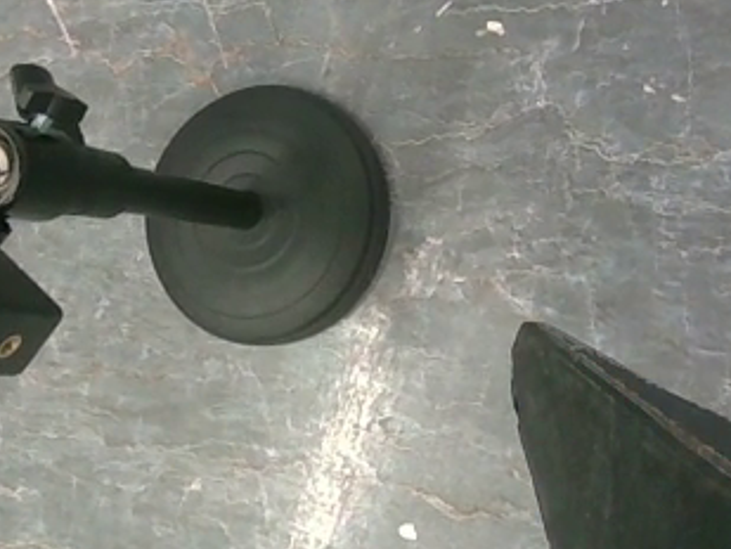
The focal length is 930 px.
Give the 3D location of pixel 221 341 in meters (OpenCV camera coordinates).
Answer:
(-0.065, 0.030, 0.411)

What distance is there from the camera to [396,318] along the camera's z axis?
1.255 feet

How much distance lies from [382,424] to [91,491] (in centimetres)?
15.0

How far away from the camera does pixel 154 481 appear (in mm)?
419

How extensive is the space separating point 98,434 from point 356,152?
0.602 feet

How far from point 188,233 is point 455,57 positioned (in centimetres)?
13.6

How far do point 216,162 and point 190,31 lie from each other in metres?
0.073

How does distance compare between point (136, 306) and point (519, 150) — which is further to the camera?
point (136, 306)

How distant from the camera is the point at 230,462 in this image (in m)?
0.406

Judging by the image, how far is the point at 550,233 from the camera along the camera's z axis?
36.2 centimetres

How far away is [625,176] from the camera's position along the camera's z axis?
1.160ft

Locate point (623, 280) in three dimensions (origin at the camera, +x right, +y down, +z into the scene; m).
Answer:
(0.094, 0.002, 0.353)

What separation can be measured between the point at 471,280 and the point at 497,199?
0.033 m

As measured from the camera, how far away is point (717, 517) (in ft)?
0.295

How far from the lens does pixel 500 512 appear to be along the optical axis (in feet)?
1.198

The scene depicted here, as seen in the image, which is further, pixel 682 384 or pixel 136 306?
pixel 136 306

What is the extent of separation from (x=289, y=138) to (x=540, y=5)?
0.113 metres

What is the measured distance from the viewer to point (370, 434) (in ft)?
1.262

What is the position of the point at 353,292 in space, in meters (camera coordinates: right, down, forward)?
(-0.006, 0.007, 0.381)

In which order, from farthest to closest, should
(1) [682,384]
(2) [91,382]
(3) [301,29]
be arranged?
(2) [91,382] → (3) [301,29] → (1) [682,384]

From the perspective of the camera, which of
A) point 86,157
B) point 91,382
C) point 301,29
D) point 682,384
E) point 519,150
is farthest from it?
point 91,382

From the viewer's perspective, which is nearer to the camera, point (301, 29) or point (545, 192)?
point (545, 192)

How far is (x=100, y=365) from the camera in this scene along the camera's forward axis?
0.433 m
